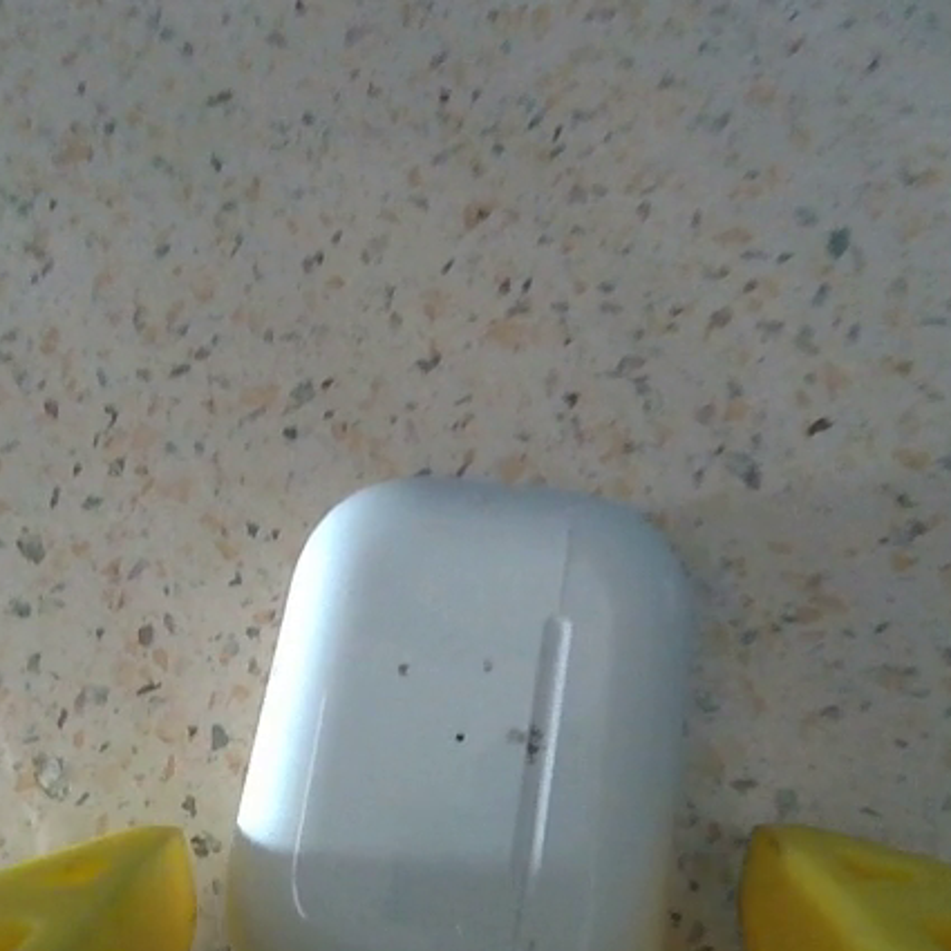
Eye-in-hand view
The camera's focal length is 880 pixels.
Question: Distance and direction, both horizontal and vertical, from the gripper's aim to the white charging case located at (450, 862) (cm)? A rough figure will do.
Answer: 0 cm left, 1 cm up.

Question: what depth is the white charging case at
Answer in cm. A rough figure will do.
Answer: 8 cm.

